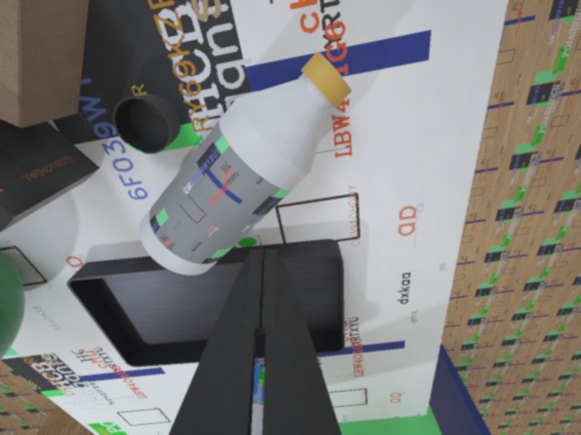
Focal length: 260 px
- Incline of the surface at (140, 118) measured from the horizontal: 0°
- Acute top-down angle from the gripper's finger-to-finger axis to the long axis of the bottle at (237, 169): 46°
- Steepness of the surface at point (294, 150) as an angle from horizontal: 36°
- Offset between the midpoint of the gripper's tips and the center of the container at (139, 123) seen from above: 9.6cm
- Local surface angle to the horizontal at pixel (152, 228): 44°
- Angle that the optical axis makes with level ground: 59°
